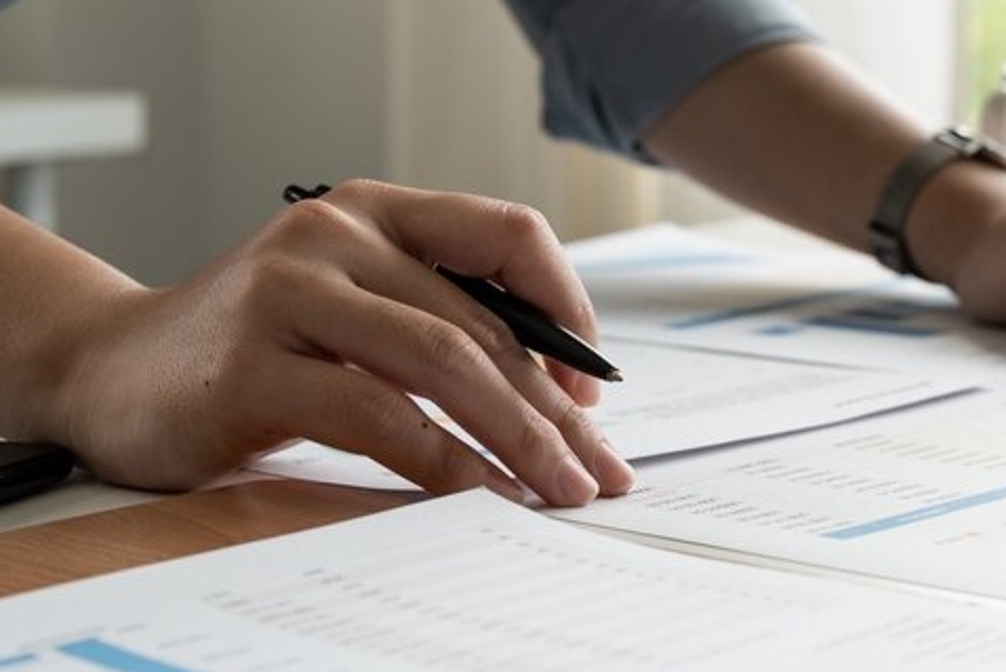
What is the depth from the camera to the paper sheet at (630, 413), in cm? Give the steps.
Edges: (256, 467), (965, 386)
Real span across the view ≈ 25.2 cm
Span in the image = √((965 − 256)² + (467 − 386)²) = 714 px
Focal length ≈ 2420 px
Depth = focal length × real span / span in the image = 2420 × 25.2 / 714 = 85.4 cm
